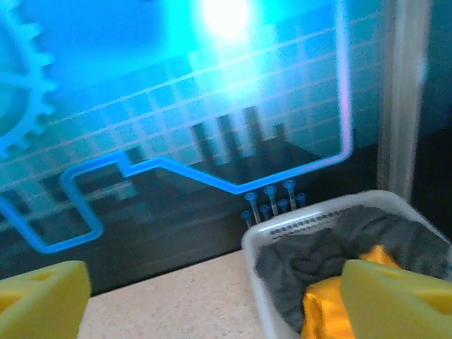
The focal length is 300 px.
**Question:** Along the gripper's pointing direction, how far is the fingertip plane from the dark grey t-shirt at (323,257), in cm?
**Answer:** Around 27.8 cm to go.

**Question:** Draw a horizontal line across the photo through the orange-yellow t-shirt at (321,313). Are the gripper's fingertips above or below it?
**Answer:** The gripper's fingertips appear above the orange-yellow t-shirt at (321,313) in the photo.

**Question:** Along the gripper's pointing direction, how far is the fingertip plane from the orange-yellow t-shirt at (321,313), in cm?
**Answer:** Around 19.7 cm to go.

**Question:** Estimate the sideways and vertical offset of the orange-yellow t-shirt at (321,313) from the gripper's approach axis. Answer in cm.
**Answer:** Shift 14.6 cm right and 27.8 cm down.

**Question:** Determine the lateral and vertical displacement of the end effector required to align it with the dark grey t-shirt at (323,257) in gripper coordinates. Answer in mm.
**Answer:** You'd move 172 mm right and 258 mm down.

